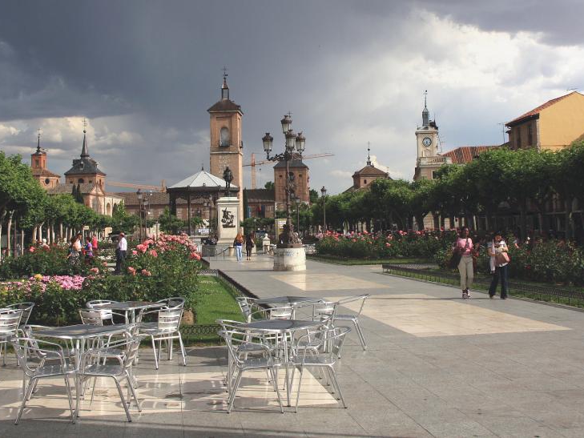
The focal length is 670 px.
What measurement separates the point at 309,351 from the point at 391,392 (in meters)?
1.64

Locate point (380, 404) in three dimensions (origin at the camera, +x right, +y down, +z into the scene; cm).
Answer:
(82, 171, 616)

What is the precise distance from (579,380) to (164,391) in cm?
427

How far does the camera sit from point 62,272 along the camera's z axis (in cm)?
2308

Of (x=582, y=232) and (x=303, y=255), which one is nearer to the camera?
(x=303, y=255)

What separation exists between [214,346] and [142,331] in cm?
163

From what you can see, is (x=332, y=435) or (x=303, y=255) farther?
(x=303, y=255)

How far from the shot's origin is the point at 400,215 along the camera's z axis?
63496 mm

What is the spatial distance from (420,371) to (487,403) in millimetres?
1502

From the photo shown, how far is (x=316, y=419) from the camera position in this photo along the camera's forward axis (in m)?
5.75

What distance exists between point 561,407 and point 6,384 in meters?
5.71

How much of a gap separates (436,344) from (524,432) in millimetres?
4107

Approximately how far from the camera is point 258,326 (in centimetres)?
672

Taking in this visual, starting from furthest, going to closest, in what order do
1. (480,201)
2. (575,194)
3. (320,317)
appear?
(480,201)
(575,194)
(320,317)

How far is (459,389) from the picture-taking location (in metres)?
6.62

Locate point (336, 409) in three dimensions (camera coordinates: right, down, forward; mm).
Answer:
(400, 1728, 6065)

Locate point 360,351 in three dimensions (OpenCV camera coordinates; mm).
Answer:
(912, 1769, 8945)

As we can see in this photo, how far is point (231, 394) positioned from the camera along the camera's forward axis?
6.14m

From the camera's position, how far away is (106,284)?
11.3 metres

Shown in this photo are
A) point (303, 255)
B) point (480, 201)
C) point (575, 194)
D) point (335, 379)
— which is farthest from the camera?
point (480, 201)

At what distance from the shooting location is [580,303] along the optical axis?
533 inches

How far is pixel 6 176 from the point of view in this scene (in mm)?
35473
